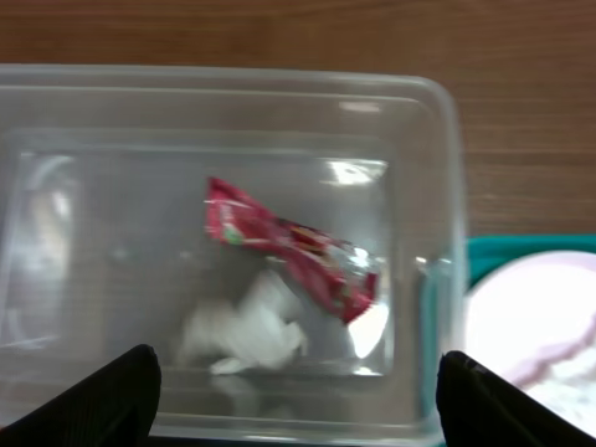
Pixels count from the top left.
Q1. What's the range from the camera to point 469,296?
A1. 27.3 centimetres.

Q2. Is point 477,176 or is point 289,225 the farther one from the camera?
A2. Point 477,176.

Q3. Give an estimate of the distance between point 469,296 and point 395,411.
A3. 9.7 centimetres.

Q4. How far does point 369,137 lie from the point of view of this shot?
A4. 29.2 centimetres.

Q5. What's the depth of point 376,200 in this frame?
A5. 30.9 centimetres.

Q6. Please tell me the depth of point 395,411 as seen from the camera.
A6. 28.4 centimetres.

